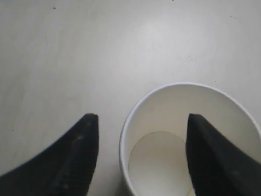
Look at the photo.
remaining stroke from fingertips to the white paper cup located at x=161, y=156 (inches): 2.2
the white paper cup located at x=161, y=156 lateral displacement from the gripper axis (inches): right by 0.5
